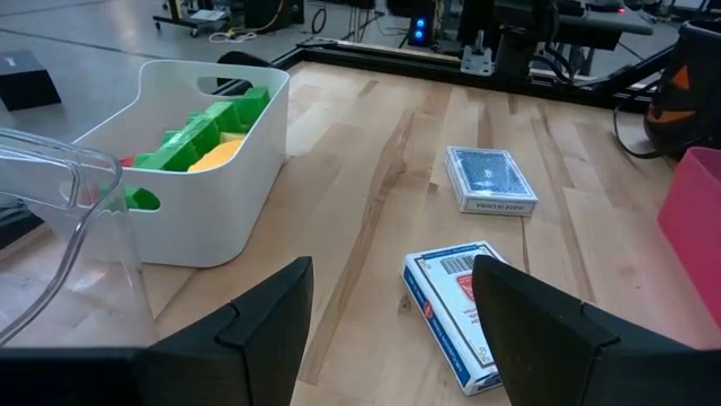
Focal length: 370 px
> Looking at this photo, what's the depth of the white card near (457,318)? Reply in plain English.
Close to 21.0 cm.
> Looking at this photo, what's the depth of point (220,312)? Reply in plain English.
Close to 7.1 cm.
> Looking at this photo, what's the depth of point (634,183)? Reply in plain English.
Close to 38.7 cm.
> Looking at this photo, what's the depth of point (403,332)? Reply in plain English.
Close to 22.3 cm.
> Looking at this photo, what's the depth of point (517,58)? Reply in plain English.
Close to 57.7 cm.
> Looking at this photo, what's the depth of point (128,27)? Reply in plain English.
Close to 371.5 cm.
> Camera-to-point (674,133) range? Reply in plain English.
It's roughly 41.8 cm from the lens.
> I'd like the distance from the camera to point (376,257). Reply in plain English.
Estimated at 27.3 cm.
